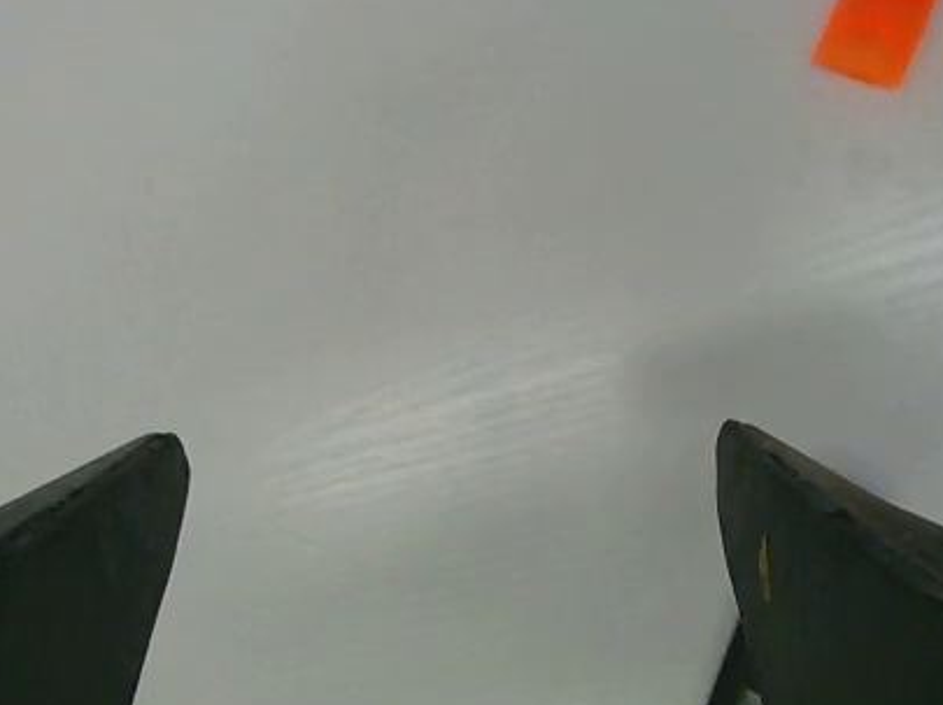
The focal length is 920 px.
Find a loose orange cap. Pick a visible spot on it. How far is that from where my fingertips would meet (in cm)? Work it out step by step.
Where the fingertips would meet: at (447, 451), depth ≈ 14.9 cm
Loose orange cap: at (876, 24), depth ≈ 26.5 cm
Ahead = object depth - fingertip depth = 26.5 - 14.9 = 11.6 cm
Right of the fingertips ≈ 12.0 cm
Down from the fingertips ≈ -10.9 cm
Distance = sqrt(ahead^2 + right^2 + down^2) = sqrt(11.6^2 + 12.0^2 + (-10.9)^2) = 19.9 cm
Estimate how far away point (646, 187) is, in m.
0.297
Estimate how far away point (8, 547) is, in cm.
9.5
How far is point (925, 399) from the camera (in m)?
0.269
